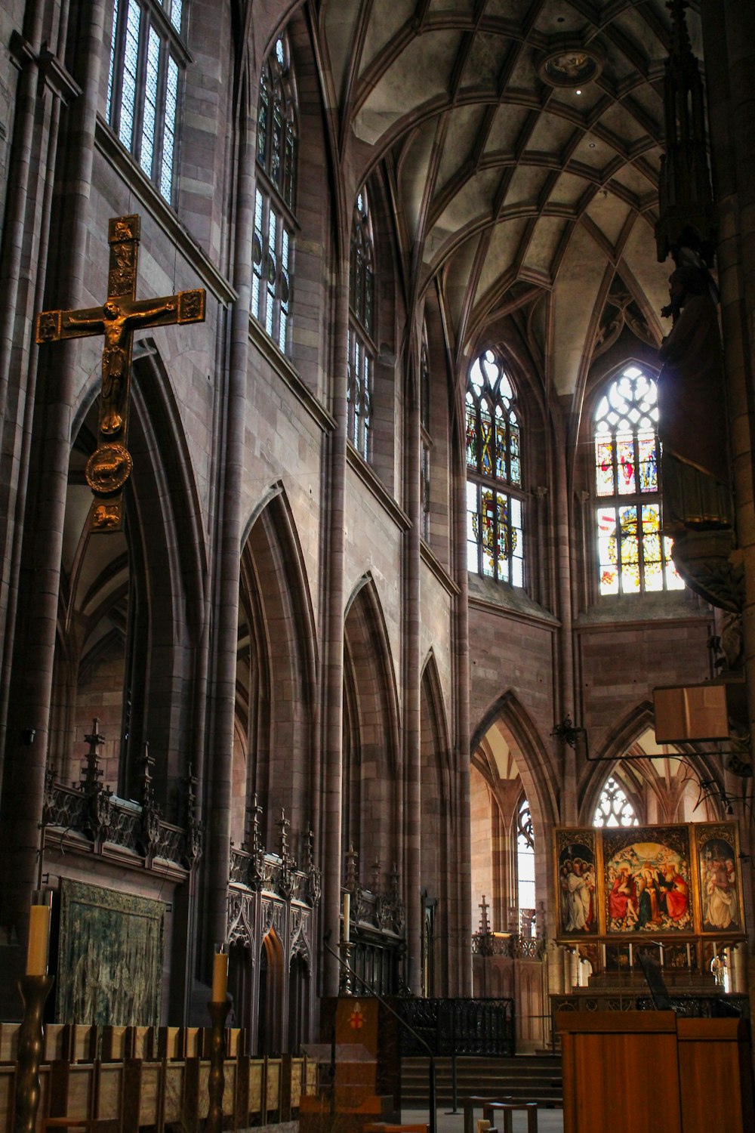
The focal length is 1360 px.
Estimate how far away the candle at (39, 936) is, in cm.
446.9
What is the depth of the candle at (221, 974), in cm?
576.6
